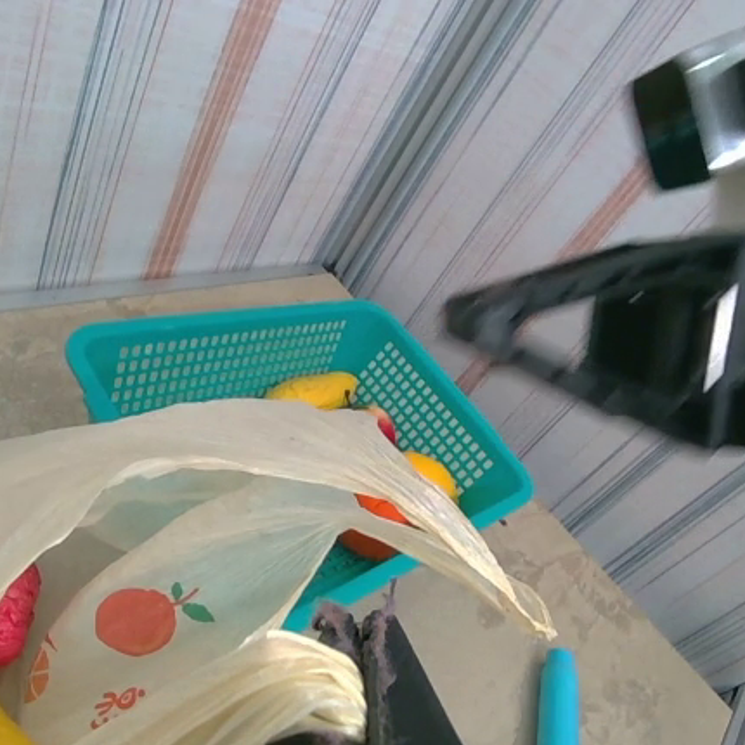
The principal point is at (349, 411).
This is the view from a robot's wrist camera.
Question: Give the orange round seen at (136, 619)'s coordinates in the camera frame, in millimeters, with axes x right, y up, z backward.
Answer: [-113, -110, -355]

